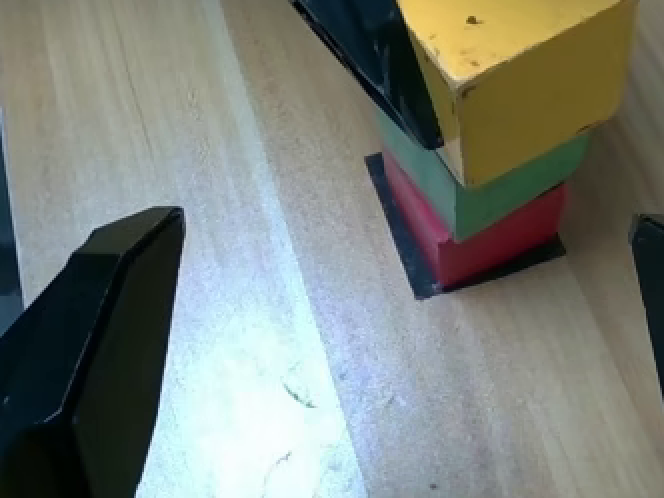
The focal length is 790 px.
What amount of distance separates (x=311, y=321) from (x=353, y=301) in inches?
0.58

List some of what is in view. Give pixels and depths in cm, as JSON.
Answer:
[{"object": "green block", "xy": [509, 195], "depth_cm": 20.3}, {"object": "red block", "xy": [485, 245], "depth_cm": 22.9}, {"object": "yellow block", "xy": [509, 23], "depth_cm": 14.5}]

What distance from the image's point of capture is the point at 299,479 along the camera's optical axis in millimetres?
237

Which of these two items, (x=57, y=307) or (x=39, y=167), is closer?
(x=57, y=307)

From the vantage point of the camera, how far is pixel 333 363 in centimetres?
24.8

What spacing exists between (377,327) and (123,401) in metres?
0.16

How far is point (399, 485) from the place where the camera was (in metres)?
0.23

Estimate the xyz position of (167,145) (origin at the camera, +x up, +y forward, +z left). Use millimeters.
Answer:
(38, 285, 60)

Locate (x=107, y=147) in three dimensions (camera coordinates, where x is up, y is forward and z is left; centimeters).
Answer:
(3.7, 28.8, 8.2)

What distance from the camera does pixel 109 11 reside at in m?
0.31

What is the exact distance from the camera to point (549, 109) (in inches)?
6.24

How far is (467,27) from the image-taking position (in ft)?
0.48

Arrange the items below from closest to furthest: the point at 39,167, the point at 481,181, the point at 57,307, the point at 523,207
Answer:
the point at 57,307 < the point at 481,181 < the point at 523,207 < the point at 39,167

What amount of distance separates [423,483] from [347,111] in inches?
5.07

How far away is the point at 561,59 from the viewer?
148mm

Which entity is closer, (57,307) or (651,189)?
(57,307)

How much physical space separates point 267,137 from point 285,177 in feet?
0.06

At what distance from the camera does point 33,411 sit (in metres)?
0.08
